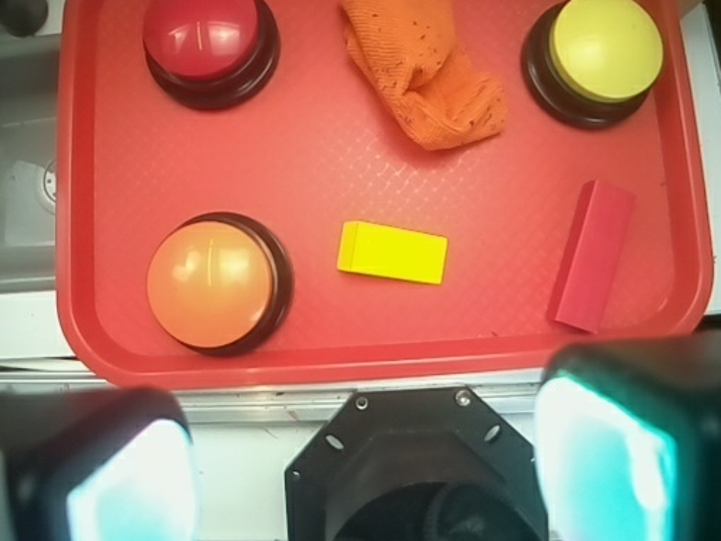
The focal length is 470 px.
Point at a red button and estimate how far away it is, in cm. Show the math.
Location: (208, 37)
Endpoints: (143, 29), (261, 29)
Apparent size = 261 - 143 = 118 px
Actual size ~ 7.3 cm
Depth = focal length * actual size / apparent size = 470 * 7.3 / 118 = 29.1 cm
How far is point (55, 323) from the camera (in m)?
0.299
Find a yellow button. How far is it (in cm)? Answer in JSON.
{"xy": [599, 55], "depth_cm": 27.7}
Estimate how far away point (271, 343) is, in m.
0.292
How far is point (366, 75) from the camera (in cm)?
30.9
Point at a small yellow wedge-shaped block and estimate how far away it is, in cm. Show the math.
Location: (390, 252)
Endpoints: (340, 244), (445, 262)
Apparent size = sqrt((445 - 340)**2 + (262 - 244)**2) = 107 px
Actual size ~ 6.6 cm
Depth = focal length * actual size / apparent size = 470 * 6.6 / 107 = 29.0 cm
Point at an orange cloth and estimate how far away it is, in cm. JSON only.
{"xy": [417, 47], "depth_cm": 27.5}
